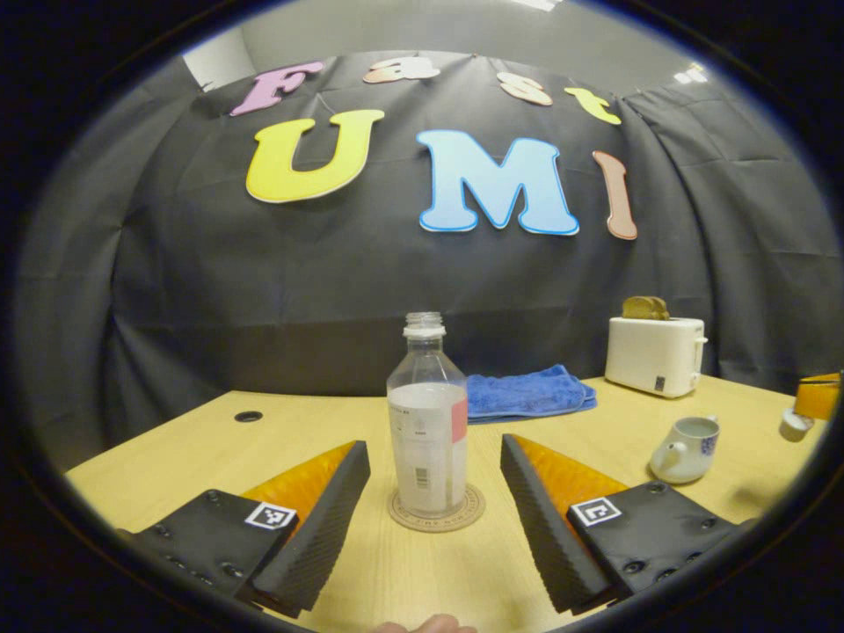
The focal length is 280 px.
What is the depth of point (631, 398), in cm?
40.6
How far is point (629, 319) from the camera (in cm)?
47.6
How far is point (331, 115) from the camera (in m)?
0.473
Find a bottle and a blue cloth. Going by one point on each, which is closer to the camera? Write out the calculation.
Bottle: pixel (428, 403), depth ≈ 17.5 cm
Blue cloth: pixel (537, 394), depth ≈ 42.8 cm
Compare the depths: 17.5 < 42.8
Closer to the camera: bottle
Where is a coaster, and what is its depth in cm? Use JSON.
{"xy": [463, 517], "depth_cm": 18.6}
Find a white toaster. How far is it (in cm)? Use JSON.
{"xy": [655, 348], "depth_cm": 39.4}
